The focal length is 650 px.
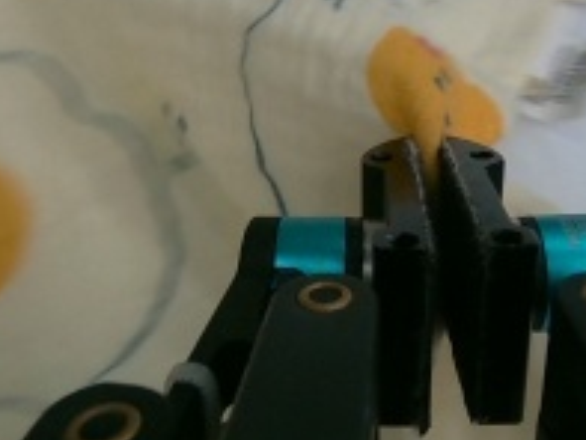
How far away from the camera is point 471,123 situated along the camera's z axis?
0.145 m

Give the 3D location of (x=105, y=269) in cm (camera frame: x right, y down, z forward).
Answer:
(-3.2, 0.8, 11.6)

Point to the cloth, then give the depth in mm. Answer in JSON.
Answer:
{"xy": [99, 37], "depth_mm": 146}

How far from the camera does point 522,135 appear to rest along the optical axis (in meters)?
0.156

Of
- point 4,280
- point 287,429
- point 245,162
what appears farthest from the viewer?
point 245,162

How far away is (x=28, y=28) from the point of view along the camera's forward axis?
145 mm

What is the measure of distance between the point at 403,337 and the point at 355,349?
0.018m

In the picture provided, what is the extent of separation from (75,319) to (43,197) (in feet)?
0.089

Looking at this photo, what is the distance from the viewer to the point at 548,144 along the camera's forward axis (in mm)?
155

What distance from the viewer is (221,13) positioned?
0.479 feet

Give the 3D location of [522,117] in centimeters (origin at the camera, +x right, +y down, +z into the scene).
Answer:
(5.8, -2.6, 15.8)

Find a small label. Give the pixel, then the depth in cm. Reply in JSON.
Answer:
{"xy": [569, 81], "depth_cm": 16.2}

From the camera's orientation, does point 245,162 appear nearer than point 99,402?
No

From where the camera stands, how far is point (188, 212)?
127mm

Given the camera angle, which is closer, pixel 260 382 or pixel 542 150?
pixel 260 382

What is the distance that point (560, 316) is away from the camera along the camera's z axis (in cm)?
6.7

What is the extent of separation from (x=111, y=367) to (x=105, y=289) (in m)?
0.015

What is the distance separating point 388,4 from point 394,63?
0.025m

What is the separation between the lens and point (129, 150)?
0.438 ft
